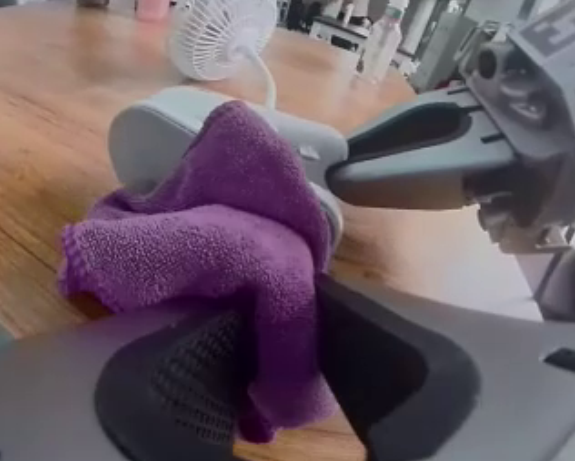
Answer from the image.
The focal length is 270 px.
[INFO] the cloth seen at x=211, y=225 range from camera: 9cm
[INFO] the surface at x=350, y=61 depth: 65cm
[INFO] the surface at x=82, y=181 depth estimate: 16cm
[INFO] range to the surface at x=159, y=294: 9cm
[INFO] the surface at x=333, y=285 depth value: 10cm
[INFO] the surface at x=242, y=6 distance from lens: 22cm
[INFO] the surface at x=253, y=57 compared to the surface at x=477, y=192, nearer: the surface at x=477, y=192
